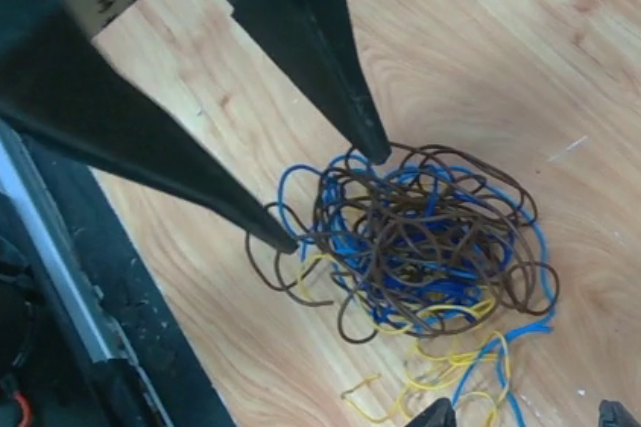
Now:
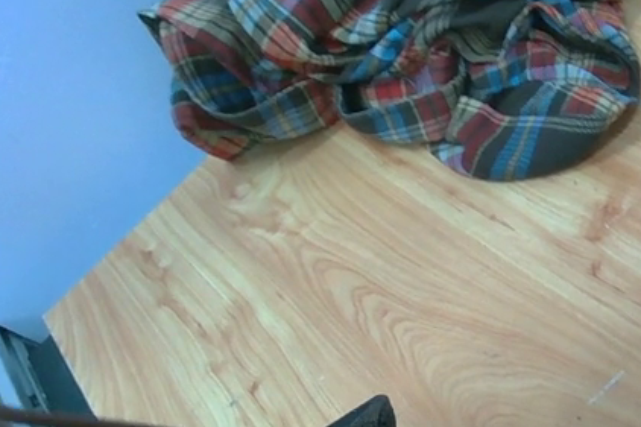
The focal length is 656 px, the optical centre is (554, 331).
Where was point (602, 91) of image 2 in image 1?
out of view
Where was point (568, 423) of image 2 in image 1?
[527, 175]
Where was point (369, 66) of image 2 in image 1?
out of view
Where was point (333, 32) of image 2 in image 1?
out of view
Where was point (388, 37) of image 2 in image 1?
out of view
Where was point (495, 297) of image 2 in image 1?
[477, 49]
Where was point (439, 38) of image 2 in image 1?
out of view
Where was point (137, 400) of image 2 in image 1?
hidden
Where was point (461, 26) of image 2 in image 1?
out of view
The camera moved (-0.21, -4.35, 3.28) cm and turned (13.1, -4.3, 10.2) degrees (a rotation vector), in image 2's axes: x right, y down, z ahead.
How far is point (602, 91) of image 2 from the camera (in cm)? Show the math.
In image 1: out of view, so can't triangulate
Estimated depth ~ 35.0 cm
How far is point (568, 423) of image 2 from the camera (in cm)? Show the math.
In image 1: (527, 175)
Lens distortion: small
Corrected for the turn = (527, 175) rotated by (-13.1, 4.3, -10.2) degrees = (563, 330)
Parallax in y = 330 - 423 = -93 px
Pixels from centre = 330 - 331 = -1 px
Depth = (focal length * move down - pixels from centre * move ahead) / parallax = (656 * (-4.35) - (-1) * 3.28) / (-93) = (-2853.6 - (-3.28)) / (-93) = -2850.32 / (-93) = 30.6 cm
